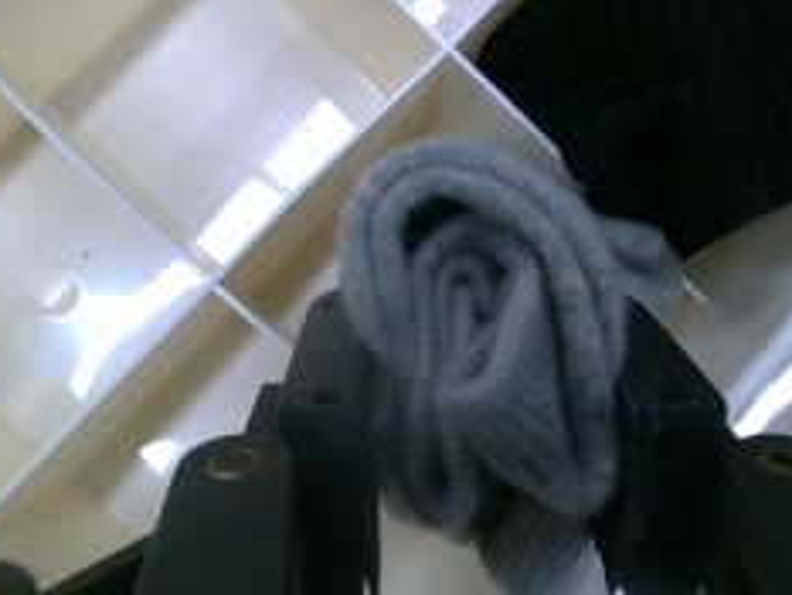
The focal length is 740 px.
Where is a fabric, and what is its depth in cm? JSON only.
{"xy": [487, 277], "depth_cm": 8.8}
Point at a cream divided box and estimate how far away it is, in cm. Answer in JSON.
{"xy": [93, 69], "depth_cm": 16.7}
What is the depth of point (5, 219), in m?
0.16
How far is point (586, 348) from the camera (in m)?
0.08
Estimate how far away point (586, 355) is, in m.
0.08
